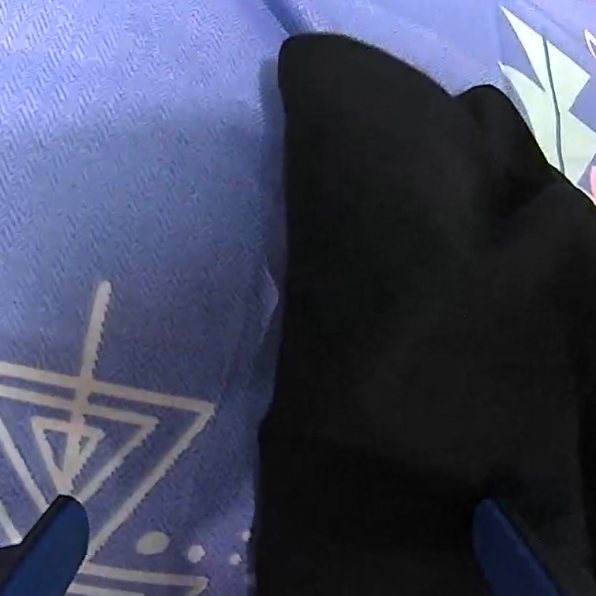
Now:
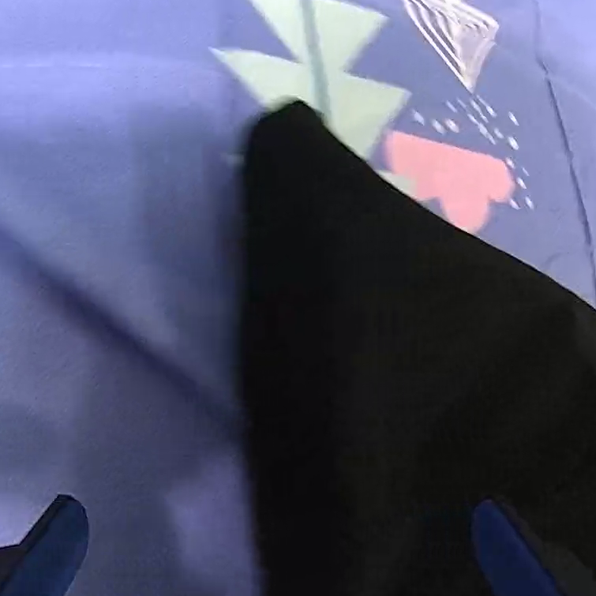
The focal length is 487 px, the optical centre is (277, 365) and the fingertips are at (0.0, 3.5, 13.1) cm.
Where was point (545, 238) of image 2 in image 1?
out of view
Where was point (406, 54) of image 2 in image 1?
out of view
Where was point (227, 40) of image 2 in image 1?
[505, 58]
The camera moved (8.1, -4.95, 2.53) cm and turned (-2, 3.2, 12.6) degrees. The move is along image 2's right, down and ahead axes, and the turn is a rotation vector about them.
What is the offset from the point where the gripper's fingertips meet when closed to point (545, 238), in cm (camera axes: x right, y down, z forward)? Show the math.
Match in image 1: out of view, so can't triangulate
Depth: about 22.2 cm
Right of the camera: about 14.1 cm
Down from the camera: about -6.7 cm
From the fingertips = (right, down, depth) - fingertips = (14.1, -6.7, 22.2) - (0.0, 3.5, 13.1) = (14.1, -10.2, 9.1) cm
Between the fingers? no
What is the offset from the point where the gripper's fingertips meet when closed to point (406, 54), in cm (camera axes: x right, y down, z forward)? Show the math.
Match in image 1: out of view, so can't triangulate
Depth: about 19.0 cm
Right of the camera: about 6.1 cm
Down from the camera: about -14.7 cm
From the fingertips = (right, down, depth) - fingertips = (6.1, -14.7, 19.0) - (0.0, 3.5, 13.1) = (6.1, -18.2, 5.9) cm
Between the fingers? no
